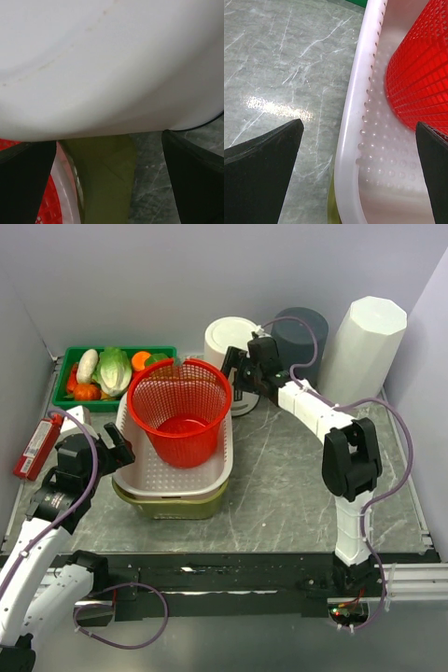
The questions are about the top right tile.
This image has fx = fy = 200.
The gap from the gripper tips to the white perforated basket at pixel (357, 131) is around 0.010 metres.
